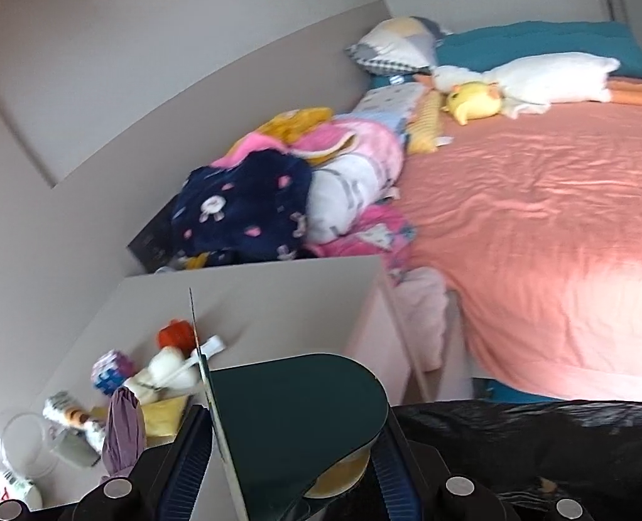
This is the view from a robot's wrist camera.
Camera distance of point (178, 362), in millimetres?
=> 335 millimetres.
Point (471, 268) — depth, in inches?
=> 28.7 inches.
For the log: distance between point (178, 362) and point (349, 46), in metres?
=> 1.712 metres.
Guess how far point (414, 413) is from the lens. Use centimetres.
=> 33.3 centimetres.
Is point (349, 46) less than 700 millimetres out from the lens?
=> No.
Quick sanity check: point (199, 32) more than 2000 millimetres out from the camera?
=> No.
